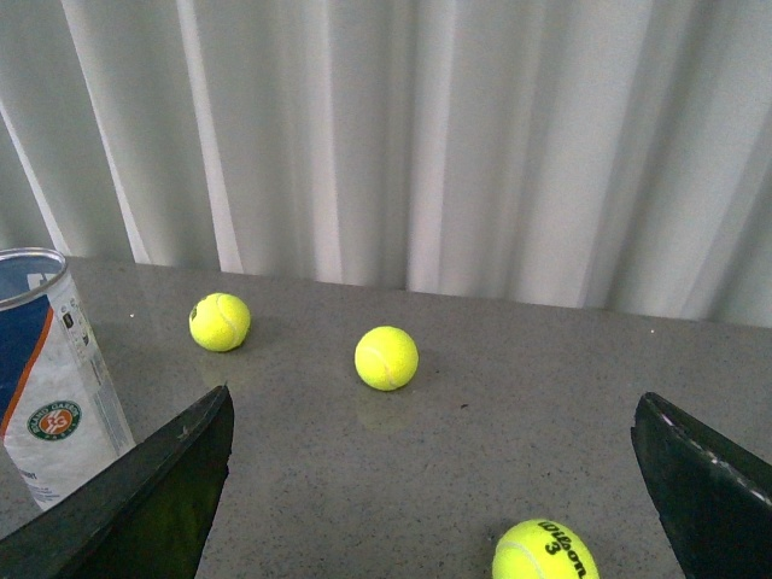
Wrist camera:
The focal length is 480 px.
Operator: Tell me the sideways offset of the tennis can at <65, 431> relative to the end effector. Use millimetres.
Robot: left by 222 millimetres
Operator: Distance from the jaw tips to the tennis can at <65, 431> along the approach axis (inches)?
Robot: 6.0 inches
